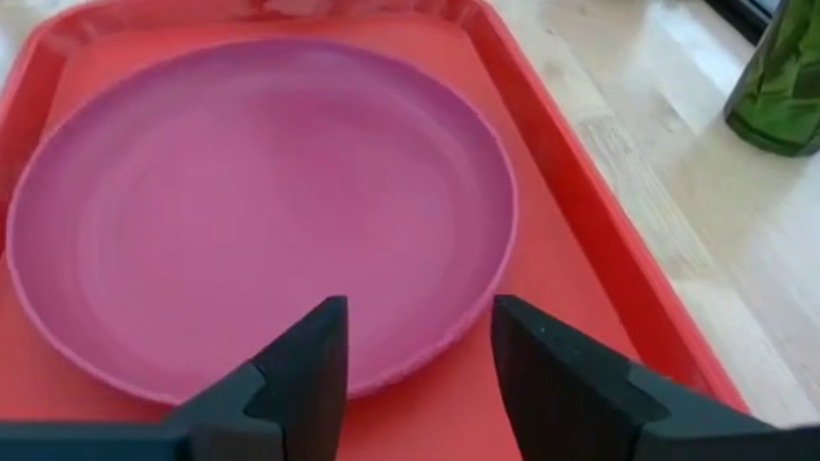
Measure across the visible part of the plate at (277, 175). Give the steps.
Real size: about 24.6 cm
Opposite edges: (9, 231), (515, 209)
Size in the image = sqrt((515 - 9)^2 + (231 - 209)^2) = 506 px
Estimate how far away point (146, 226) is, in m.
0.281
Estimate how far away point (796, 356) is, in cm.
25.2
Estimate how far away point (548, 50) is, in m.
0.422
